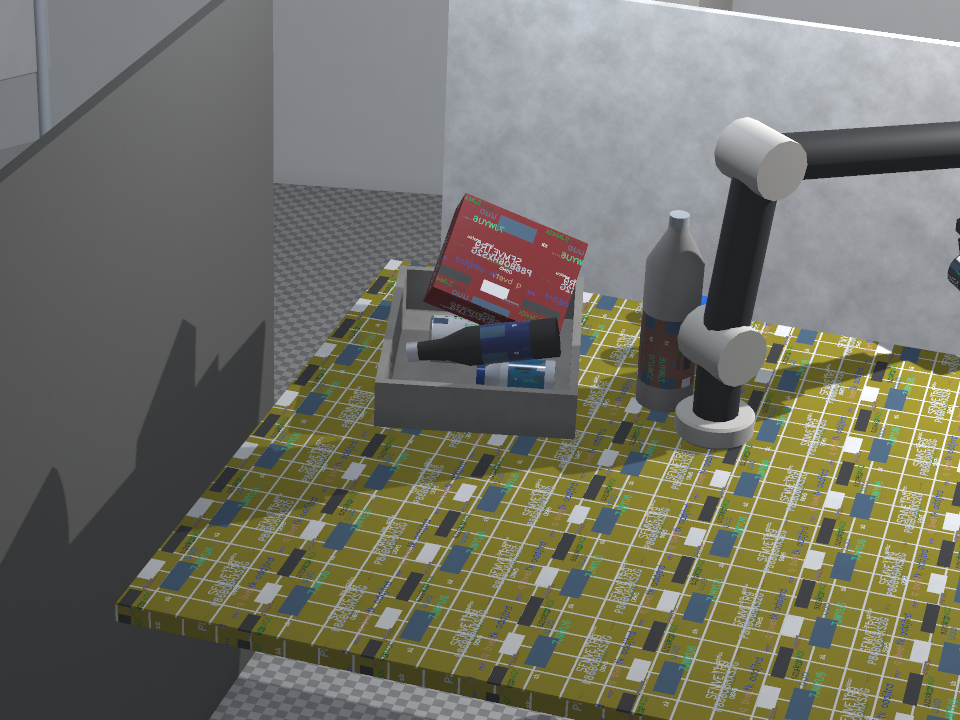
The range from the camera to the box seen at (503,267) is 3.64 m.
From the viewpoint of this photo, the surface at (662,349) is 3.55 m away.
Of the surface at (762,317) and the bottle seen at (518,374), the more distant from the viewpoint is the surface at (762,317).
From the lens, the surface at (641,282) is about 4.29 m away.
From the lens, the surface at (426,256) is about 5.92 m away.
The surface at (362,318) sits 3.84 m from the camera.
